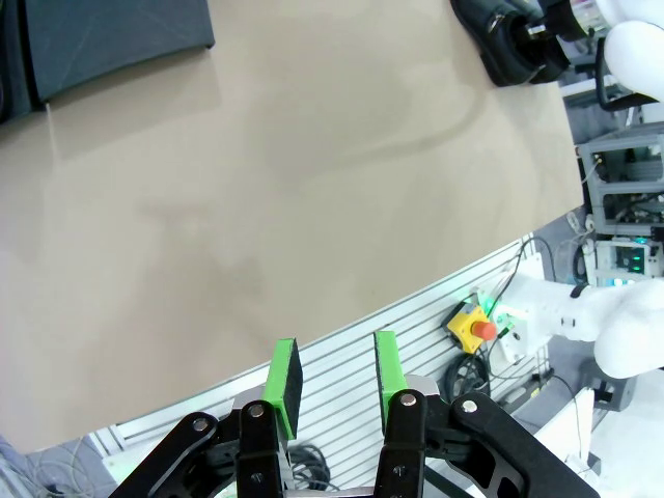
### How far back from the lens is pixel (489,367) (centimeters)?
Pixel (489,367) sits about 80.5 centimeters away.

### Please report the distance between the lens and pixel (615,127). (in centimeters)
218.8 centimeters, roughly.

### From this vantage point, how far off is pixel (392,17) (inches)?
Somewhere near 20.4 inches.

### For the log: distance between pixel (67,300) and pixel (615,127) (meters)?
3.248 meters

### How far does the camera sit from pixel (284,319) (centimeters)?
The camera is 49.0 centimeters from pixel (284,319).

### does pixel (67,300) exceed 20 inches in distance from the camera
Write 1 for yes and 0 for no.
0

